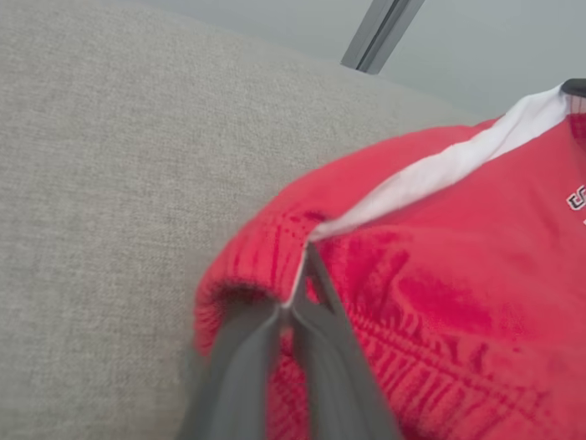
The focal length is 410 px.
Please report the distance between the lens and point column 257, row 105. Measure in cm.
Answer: 20.5 centimetres
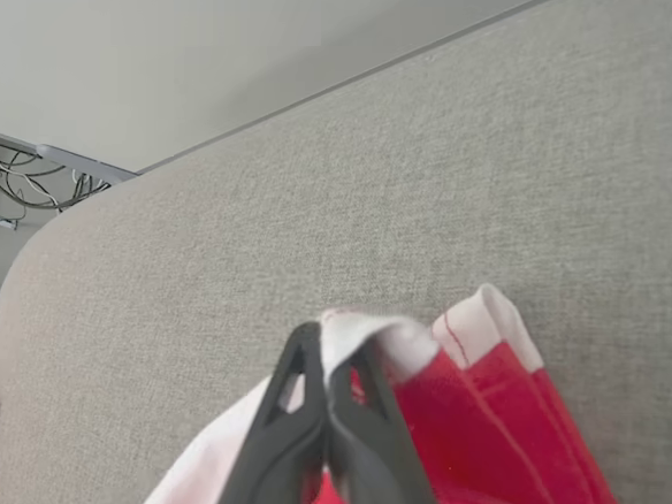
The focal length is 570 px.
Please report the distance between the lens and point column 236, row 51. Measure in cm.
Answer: 55.8 centimetres
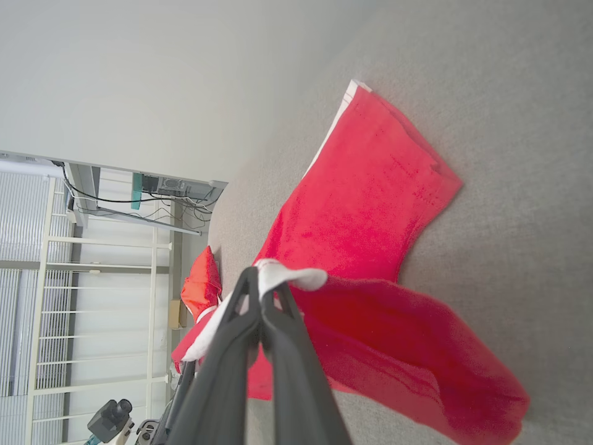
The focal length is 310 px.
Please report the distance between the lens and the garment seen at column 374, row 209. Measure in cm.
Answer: 25.4 centimetres
